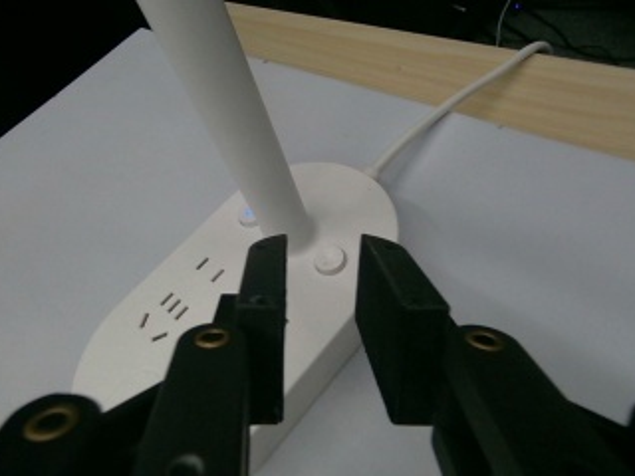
Please determine how far apart the spot at <409, 453> and the round button seen at <330, 260> are. Report lengths in inches.
Answer: About 3 in, straight-line.
For the wooden strip seen at <554, 90> and the round button seen at <330, 260>, which is farther from the camera?
Answer: That would be the wooden strip.
Can you measure the tube seen at <227, 98> to the wooden strip seen at <554, 90> in inches?
Answer: About 10 in, straight-line.
What is the true 3D distance from the spot at <512, 268> to the spot at <52, 421> in inches?
Answer: Somewhere around 8 in.
Estimate the camera's range to the spot at <52, 421>. Report lengths in inches.
Answer: About 2 in from the camera.
Report the depth value at the tube seen at <227, 98>. Report lengths in inches.
Answer: Depth: 5 in.
How far away does the spot at <409, 453> sit from the point where this was shot in inches?
Answer: About 7 in.
How far away does the spot at <512, 268> sit from the point where this was shot in inches?
Answer: The depth is 8 in.
